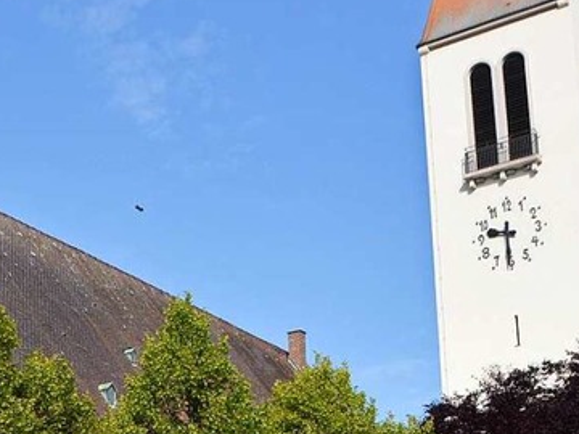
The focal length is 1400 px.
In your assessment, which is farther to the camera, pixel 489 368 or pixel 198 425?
pixel 489 368

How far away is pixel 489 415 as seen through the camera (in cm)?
3058

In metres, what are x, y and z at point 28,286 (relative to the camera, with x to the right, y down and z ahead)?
(-6.39, 1.71, 34.02)

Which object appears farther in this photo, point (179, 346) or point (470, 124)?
point (470, 124)

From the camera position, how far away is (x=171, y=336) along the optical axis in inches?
752

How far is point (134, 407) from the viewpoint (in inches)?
735

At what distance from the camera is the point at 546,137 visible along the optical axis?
4071 centimetres

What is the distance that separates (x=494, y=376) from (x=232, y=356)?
1099 cm

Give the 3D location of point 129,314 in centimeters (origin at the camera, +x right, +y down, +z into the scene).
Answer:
(-435, 264, 3787)

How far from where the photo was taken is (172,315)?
63.5 ft

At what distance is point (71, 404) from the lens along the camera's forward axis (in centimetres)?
1802

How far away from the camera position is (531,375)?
31710 millimetres

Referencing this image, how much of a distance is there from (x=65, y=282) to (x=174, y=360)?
18063mm

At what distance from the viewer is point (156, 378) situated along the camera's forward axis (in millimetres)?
18830

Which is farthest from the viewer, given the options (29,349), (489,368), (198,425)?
(489,368)

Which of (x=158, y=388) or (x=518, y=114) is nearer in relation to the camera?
(x=158, y=388)

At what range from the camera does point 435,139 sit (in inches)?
1693

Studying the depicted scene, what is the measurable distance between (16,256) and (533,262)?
14510mm

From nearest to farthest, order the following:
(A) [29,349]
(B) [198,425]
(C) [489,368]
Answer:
(B) [198,425] → (A) [29,349] → (C) [489,368]

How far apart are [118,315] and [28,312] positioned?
4.81m

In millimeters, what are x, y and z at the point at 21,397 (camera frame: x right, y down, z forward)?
(-3377, 2283, 17518)

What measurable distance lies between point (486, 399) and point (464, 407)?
84 centimetres

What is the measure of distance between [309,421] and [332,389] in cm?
84
